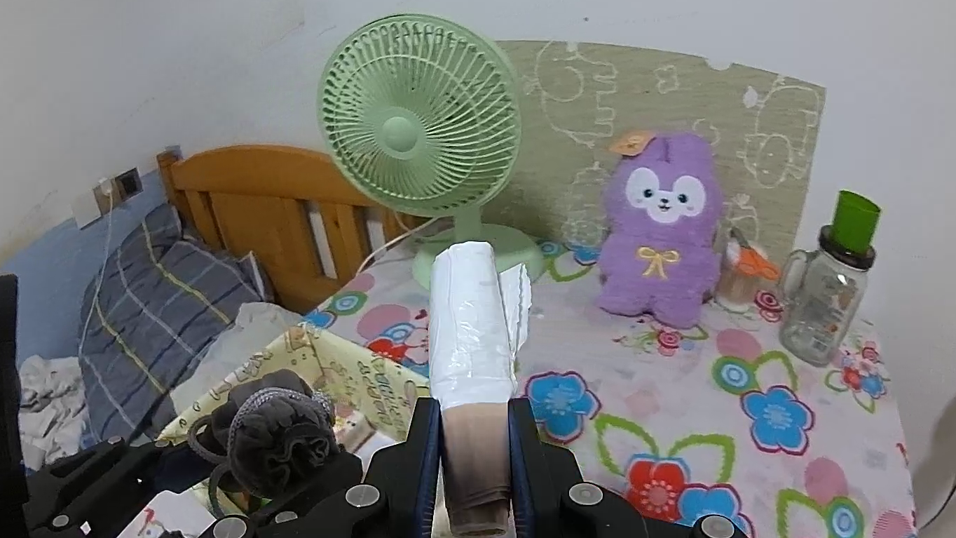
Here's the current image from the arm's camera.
the white plastic roll at (475, 346), width
[cm] Reply in plain English. 3.3 cm, roughly.
